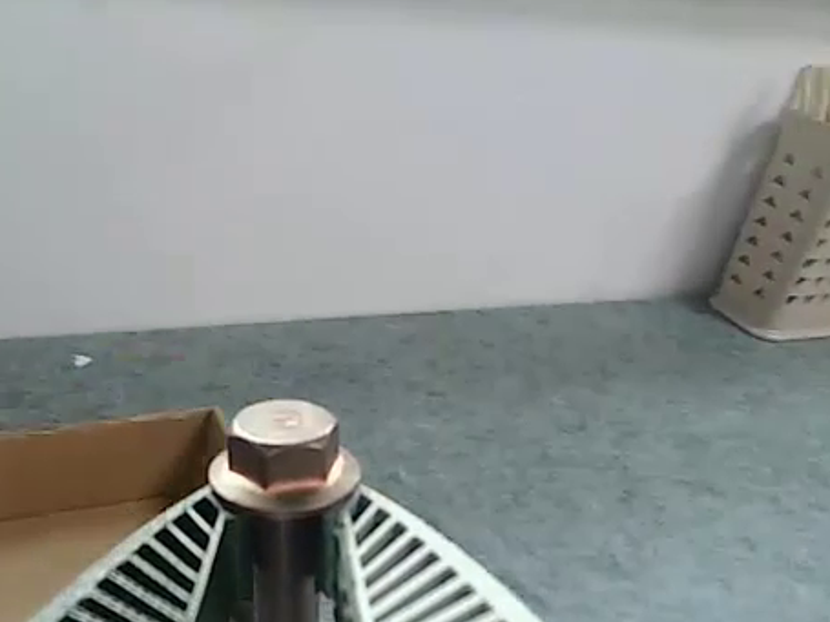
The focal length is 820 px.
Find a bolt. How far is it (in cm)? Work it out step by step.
Location: (285, 460)
Endpoints: (228, 448), (340, 448)
Span in pixels = 340 - 228 = 112 px
Physical span ~ 1.5 cm
Depth = focal length * physical span / span in pixels = 820 * 1.5 / 112 = 11.0 cm
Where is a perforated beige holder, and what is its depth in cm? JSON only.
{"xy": [823, 205], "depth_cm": 57.1}
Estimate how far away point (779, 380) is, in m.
0.585
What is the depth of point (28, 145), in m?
0.449
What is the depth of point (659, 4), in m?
0.523
